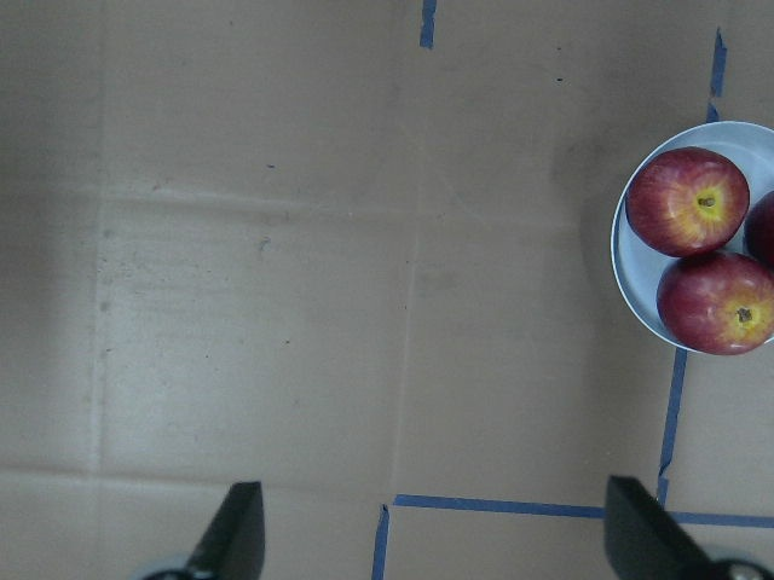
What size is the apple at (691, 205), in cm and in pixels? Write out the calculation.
True span ≈ 7.8 cm
Endpoints: (648, 162), (727, 241)
Span in pixels = √((727 − 648)² + (241 − 162)²) = 112 px
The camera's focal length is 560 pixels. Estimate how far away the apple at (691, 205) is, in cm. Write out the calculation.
Depth = focal length × true span ÷ span in pixels = 560 × 7.8 ÷ 112 = 39.0 cm
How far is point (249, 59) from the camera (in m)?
0.439
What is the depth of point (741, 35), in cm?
44.9
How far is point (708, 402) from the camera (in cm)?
47.7
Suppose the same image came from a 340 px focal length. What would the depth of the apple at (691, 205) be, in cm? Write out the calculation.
Depth = focal length × true span ÷ span in pixels = 340 × 7.8 ÷ 112 = 23.7 cm
